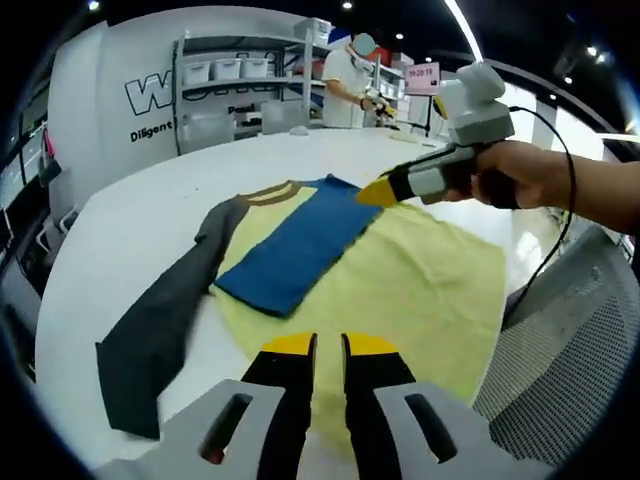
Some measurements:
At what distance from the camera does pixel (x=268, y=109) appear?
1.93 m.

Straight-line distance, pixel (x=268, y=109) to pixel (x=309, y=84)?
0.65 m.

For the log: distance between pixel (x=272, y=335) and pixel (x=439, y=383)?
0.15 m.

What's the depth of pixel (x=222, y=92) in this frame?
1.96 m.

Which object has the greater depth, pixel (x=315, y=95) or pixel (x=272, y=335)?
Pixel (x=315, y=95).

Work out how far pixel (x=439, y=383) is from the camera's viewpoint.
0.13 m.

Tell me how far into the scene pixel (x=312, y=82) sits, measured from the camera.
2.19 m.

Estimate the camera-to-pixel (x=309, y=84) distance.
2.06 m.

